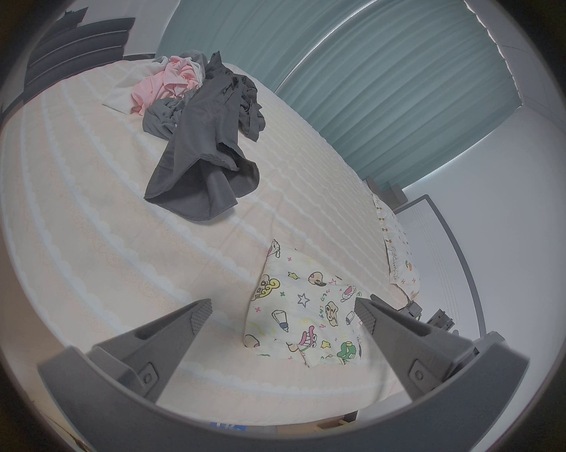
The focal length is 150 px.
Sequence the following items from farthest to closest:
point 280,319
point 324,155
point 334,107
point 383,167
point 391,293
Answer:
point 383,167, point 334,107, point 324,155, point 391,293, point 280,319

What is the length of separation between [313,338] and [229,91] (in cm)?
56.2

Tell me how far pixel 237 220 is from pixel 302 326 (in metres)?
0.210

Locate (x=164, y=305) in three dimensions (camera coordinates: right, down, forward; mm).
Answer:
(-144, 98, 147)

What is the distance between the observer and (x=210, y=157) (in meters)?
0.189

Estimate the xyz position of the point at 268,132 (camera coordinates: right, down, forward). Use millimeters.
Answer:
(-50, -354, 523)

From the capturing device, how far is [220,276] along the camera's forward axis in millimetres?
211

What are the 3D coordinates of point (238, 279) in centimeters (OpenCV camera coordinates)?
(-6.7, 8.4, 22.5)

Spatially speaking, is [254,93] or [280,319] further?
[254,93]

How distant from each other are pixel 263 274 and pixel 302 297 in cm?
7.4

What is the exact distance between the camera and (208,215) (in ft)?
0.712

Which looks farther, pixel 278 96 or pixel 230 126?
pixel 278 96

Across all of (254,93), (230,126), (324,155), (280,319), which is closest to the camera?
(280,319)

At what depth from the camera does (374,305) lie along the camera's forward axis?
75mm

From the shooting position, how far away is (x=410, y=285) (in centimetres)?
70.3

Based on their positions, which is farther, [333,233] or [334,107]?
[334,107]

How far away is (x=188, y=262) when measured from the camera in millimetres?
190

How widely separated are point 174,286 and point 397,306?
0.910m

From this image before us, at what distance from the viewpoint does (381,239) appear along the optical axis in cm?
81.2

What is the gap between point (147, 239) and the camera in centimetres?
16.6

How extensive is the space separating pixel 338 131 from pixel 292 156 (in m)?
1.110

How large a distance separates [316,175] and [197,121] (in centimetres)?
47.9

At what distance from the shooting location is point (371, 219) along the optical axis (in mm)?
857
